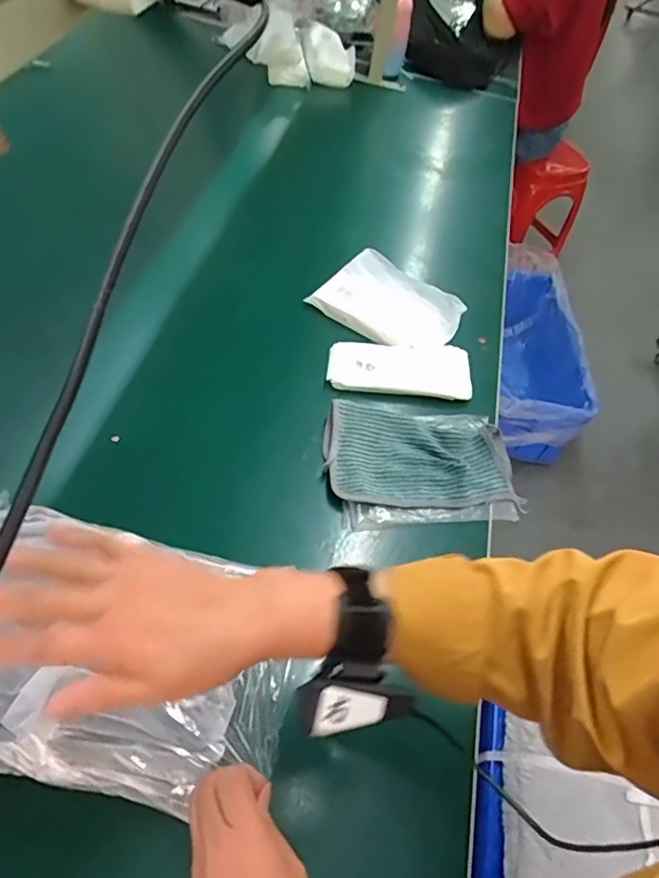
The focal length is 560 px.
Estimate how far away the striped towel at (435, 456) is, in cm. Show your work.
Endpoints: (324, 469), (509, 458)
True size ~ 21.9 cm
Size in the image = sqrt((509 - 324)**2 + (469 - 458)**2) = 185 px
Depth = focal length * true size / size in the image = 560 * 21.9 / 185 = 66.3 cm
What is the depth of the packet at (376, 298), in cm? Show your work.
Endpoints: (333, 275), (449, 342)
True size ~ 19.5 cm
Size in the image = sqrt((449 - 333)**2 + (342 - 275)**2) = 134 px
Depth = focal length * true size / size in the image = 560 * 19.5 / 134 = 81.5 cm
